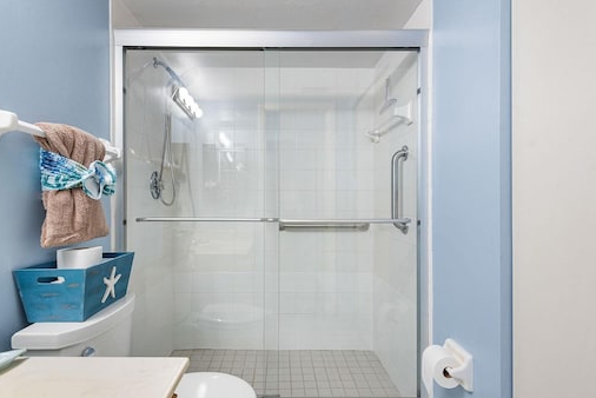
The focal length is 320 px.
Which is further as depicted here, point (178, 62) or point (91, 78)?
point (178, 62)

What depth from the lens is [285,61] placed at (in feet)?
5.60

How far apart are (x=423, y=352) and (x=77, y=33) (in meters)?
2.04

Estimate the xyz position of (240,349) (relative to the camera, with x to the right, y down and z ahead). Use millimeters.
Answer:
(-326, 844, 1759)

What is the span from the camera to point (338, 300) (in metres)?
1.88

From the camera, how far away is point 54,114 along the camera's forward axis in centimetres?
112

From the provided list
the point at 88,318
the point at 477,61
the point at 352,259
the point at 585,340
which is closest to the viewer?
the point at 585,340

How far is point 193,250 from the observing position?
1799 mm

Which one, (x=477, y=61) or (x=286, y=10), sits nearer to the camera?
(x=477, y=61)

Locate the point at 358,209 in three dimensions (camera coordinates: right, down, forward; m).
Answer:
(0.33, 0.06, 1.82)

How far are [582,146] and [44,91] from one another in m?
1.62

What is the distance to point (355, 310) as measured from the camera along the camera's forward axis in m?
1.88

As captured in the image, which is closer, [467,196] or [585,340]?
[585,340]

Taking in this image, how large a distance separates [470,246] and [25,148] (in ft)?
5.22

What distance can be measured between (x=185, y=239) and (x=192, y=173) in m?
0.38

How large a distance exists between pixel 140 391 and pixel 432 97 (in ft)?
5.30

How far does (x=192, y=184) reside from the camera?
69.8 inches

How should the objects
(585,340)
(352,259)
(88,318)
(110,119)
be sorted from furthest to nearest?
(352,259) > (110,119) > (88,318) > (585,340)

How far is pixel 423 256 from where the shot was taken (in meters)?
1.64

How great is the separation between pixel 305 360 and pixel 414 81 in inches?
62.4

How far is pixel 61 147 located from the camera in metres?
1.00

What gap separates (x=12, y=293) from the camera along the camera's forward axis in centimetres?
91

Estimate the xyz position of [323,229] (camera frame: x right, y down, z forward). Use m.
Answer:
(0.14, 0.17, 1.83)
